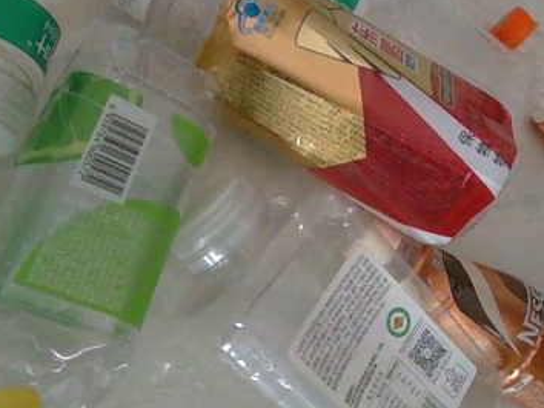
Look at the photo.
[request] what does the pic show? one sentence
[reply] A close view of assorted plastic drink bottles with colourful labels lying on a light grey surface.
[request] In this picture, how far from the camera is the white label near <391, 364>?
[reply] It's 24.8 centimeters away.
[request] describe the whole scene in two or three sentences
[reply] Several plastic bottles lie jumbled on a pale grey surface, some clear with green or white labels and one wrapped in red and gold. A brown bottle with part of a Nescafé-style logo sits at the right edge. A small orange cap-like piece is near the top right.
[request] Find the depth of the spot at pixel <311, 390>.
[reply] About 22.5 centimeters.
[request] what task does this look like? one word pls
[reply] Sorting
